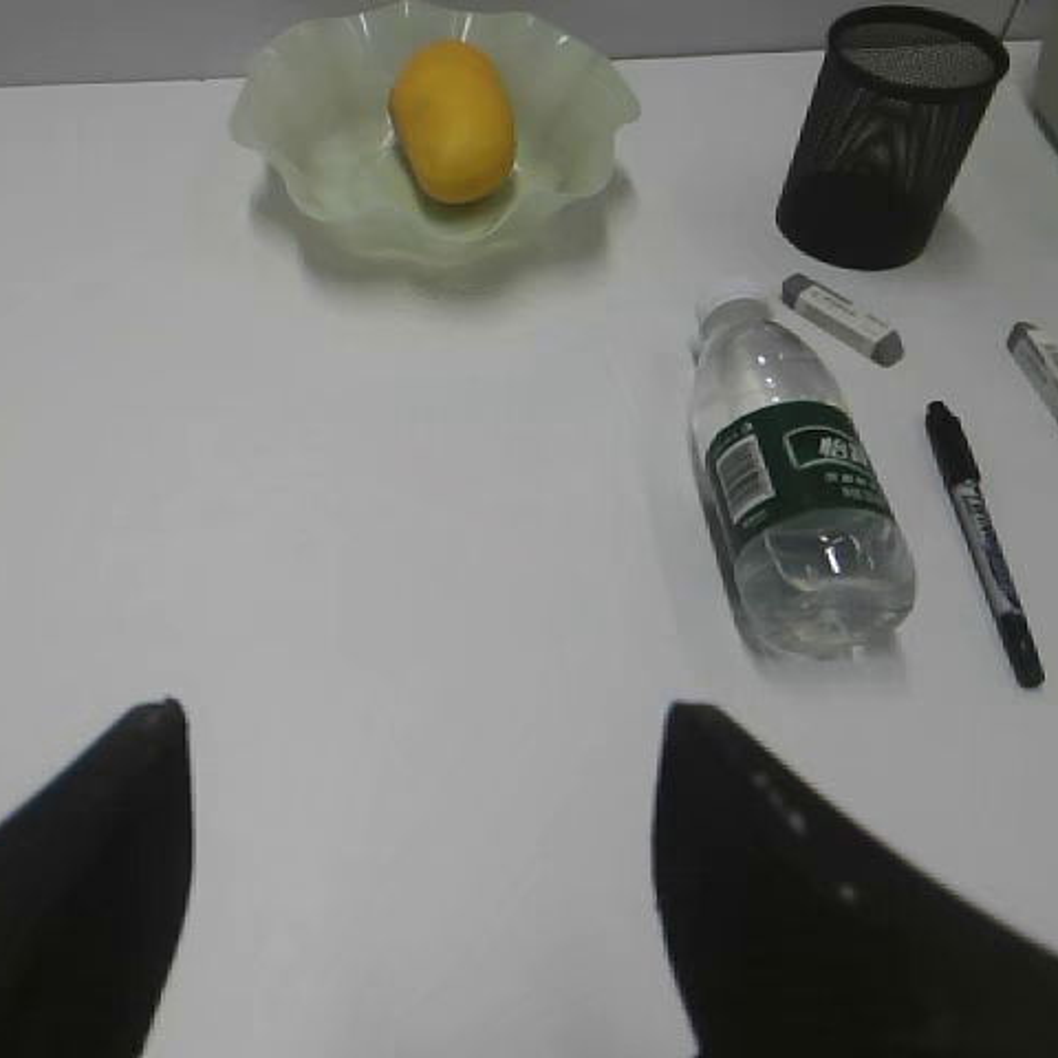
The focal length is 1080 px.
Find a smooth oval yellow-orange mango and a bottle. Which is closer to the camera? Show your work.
Smooth oval yellow-orange mango: at (450, 109), depth ≈ 56.3 cm
Bottle: at (823, 567), depth ≈ 37.7 cm
Depths: 37.7 < 56.3
Closer to the camera: bottle
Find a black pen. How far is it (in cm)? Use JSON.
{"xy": [946, 430], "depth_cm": 46.9}
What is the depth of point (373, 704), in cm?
39.1
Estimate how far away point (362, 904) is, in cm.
34.4
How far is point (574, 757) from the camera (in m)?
0.38
